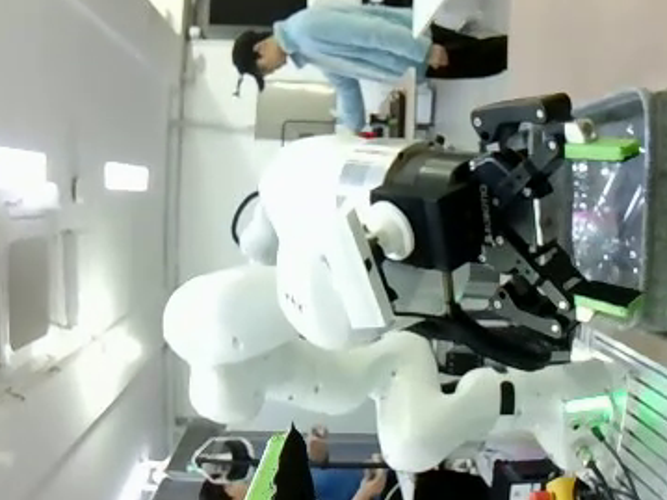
i need the depth for the surface at (569, 197)
In cm, please. Digits only.
77.6
How far into the scene is the surface at (541, 69), counting from the camera in cm? Digits only.
104.3
i need the depth for the surface at (599, 52)
In cm, please. Digits only.
81.7
